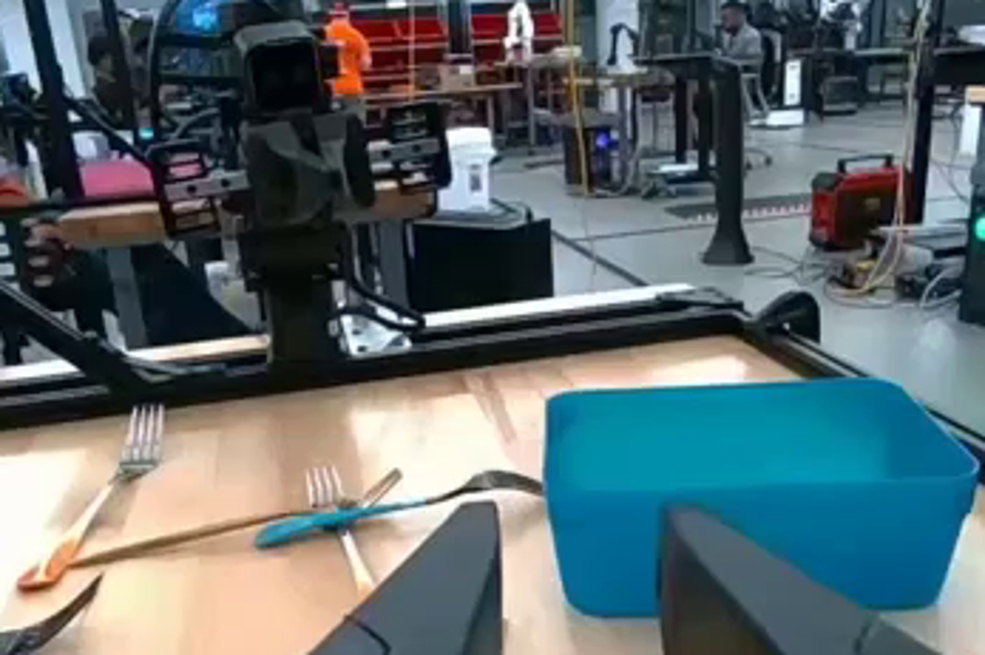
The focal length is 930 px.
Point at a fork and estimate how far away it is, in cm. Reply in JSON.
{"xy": [143, 440], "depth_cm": 66.2}
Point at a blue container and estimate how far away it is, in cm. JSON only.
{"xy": [793, 440], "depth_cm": 50.1}
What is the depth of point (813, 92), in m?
5.211
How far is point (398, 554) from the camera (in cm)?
49.0
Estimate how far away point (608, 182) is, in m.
5.691
